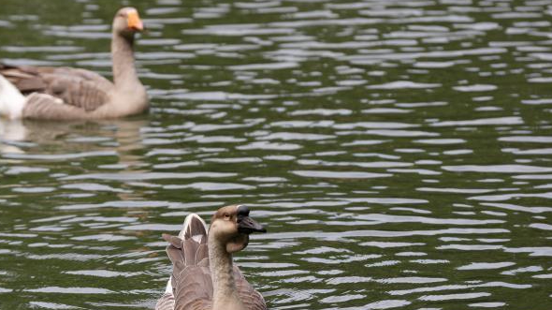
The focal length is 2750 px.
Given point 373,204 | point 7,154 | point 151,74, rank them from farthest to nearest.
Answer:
point 151,74 → point 7,154 → point 373,204

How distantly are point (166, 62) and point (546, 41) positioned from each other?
235 inches

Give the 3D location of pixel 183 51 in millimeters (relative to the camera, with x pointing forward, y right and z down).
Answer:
(43687, -1466, -1637)

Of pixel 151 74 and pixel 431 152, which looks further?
pixel 151 74

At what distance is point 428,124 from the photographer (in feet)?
114

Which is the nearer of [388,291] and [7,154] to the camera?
[388,291]

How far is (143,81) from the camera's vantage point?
42247mm

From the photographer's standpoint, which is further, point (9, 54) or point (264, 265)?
point (9, 54)

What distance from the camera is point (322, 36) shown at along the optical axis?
147ft

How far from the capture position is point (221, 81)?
132 feet

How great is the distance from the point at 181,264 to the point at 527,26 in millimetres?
22608

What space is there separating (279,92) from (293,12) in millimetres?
9923

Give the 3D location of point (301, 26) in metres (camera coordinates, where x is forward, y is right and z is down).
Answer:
(46.29, 0.43, -2.16)

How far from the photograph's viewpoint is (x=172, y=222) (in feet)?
90.0

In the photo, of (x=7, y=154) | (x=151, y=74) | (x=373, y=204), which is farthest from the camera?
(x=151, y=74)

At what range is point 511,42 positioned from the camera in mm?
42639

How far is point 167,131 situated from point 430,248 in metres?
11.6

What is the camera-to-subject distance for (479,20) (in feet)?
150

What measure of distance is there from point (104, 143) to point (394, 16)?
12299 mm

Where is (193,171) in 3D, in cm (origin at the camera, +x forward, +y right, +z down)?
(3148, -95, 19)

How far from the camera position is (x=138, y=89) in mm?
38435

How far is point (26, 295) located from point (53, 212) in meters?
5.09

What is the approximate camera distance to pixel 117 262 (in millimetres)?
25103
